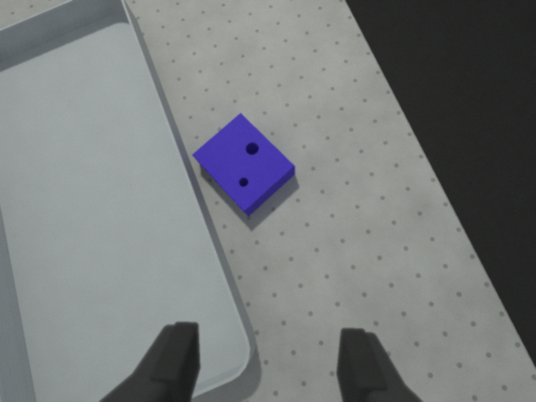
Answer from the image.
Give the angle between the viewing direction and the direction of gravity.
15°.
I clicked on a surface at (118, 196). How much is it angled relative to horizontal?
0°.
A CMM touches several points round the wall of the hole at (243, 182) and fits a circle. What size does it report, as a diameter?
0.8 cm.
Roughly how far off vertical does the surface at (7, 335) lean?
0°.
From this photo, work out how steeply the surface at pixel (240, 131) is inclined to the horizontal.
0°.
